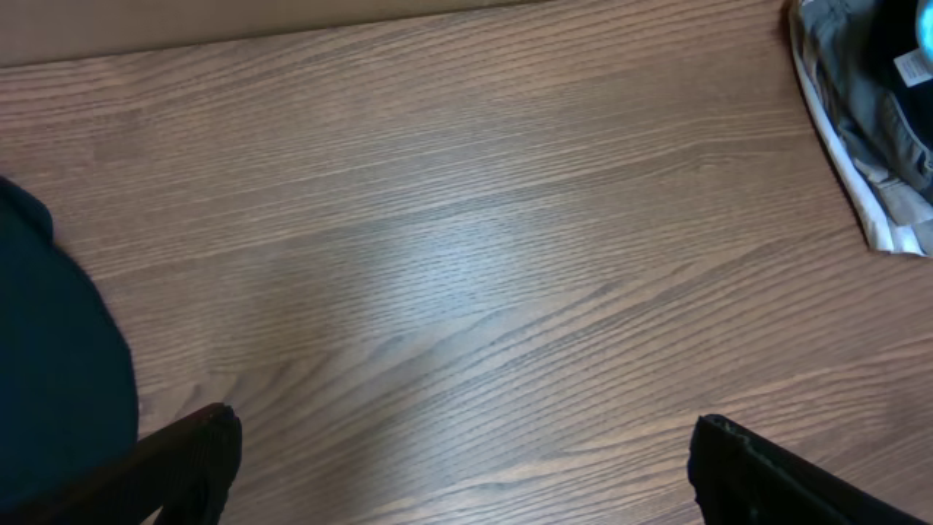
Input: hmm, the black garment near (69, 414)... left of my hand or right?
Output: left
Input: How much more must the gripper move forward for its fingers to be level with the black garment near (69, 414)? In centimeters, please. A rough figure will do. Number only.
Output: 17
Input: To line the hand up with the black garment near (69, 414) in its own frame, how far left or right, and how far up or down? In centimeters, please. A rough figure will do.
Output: 27 left, 16 down
